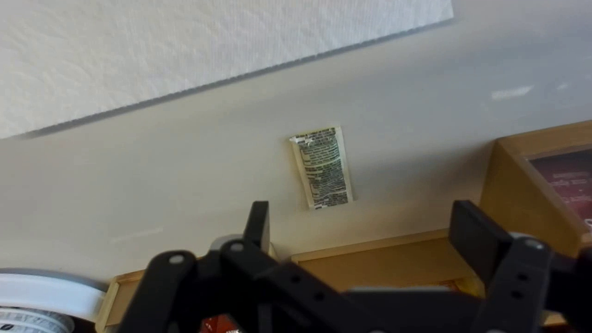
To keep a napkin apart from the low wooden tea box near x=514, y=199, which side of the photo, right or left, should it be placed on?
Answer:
left
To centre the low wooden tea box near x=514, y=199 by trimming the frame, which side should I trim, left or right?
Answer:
left
